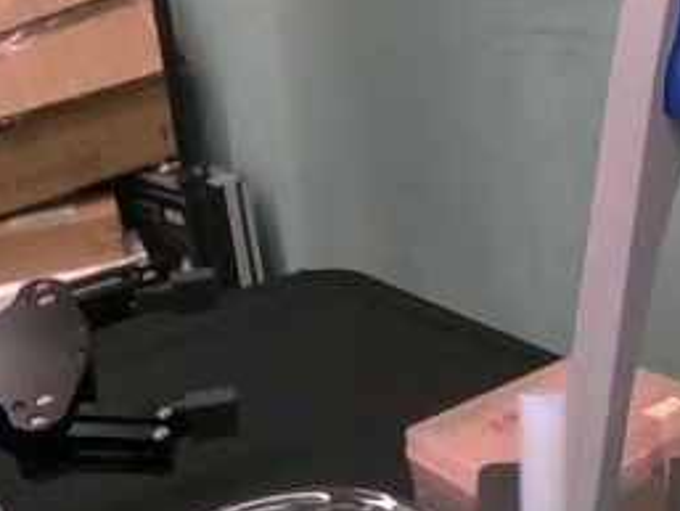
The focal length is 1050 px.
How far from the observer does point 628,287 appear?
0.34m

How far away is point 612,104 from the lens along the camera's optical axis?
1.117 ft

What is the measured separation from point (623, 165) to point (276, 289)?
54.6 cm

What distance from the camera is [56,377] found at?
416 millimetres

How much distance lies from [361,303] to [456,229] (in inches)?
19.14

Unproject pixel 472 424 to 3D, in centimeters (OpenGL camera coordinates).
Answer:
(6.0, -7.5, -47.6)

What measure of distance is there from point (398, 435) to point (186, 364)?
200 mm

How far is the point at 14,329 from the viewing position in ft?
1.44

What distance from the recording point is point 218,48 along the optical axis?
5.886 feet

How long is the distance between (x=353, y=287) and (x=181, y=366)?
0.16 meters

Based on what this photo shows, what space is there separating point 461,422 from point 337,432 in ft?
0.47

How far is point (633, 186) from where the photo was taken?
0.33 meters

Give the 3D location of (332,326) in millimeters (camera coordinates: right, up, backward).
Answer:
(-3, -50, -768)

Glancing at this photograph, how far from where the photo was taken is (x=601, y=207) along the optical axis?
13.64 inches

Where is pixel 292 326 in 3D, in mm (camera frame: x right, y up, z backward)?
(-31, -50, -781)

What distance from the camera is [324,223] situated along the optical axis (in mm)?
1609

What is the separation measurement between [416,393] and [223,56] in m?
1.24

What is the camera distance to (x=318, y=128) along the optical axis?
1.53 metres
